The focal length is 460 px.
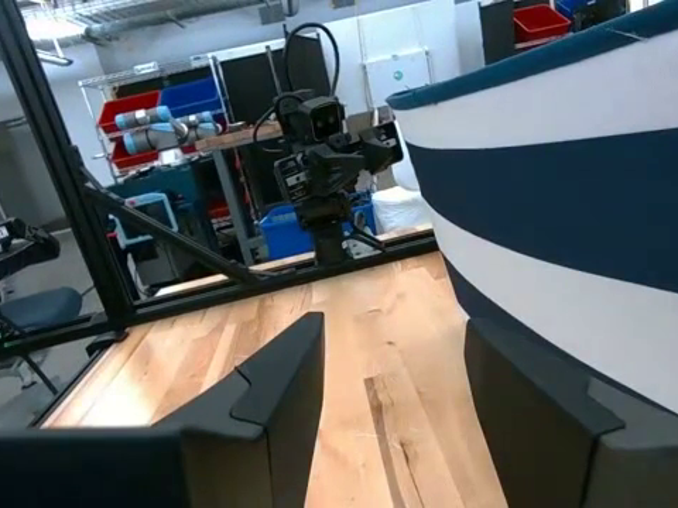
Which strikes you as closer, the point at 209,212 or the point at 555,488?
the point at 555,488

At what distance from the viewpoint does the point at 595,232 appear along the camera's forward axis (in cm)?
19.9

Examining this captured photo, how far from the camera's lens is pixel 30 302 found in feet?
6.227

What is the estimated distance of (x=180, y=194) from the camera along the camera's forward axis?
2.534 meters

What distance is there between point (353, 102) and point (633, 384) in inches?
191.80

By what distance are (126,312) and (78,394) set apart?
0.680ft

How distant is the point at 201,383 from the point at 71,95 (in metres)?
5.182

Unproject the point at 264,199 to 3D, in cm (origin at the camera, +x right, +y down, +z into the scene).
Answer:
(-51.8, -38.2, 325.1)

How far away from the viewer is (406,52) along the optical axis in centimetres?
469.9

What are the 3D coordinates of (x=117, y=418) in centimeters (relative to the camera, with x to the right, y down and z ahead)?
(-23.6, 17.6, 49.3)

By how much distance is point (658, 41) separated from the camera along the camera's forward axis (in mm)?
141

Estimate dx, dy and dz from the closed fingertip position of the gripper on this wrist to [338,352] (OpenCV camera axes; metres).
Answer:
(-0.015, 0.091, 0.406)

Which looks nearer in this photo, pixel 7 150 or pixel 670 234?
pixel 670 234

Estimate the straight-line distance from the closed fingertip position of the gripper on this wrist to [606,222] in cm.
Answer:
13.2

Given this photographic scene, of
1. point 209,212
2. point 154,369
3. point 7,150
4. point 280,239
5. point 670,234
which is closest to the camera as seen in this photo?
point 670,234

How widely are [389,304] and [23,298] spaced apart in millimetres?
1993

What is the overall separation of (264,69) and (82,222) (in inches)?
130.29

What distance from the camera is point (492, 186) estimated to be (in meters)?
0.259

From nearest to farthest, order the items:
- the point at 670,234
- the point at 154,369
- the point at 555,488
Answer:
the point at 555,488, the point at 670,234, the point at 154,369

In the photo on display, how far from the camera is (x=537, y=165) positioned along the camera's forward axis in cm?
21.2

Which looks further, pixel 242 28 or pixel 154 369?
pixel 242 28

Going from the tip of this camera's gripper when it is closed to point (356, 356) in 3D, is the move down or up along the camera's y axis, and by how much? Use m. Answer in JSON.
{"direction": "down", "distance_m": 0.092}

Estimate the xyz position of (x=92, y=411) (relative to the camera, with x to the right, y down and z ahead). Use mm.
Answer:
(-277, 177, 520)

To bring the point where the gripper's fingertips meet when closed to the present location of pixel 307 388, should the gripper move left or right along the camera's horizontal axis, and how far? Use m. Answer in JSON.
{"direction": "left", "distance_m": 0.020}

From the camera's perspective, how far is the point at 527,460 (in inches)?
2.97

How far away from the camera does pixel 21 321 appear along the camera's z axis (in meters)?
1.702

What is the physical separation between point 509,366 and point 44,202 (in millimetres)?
5408
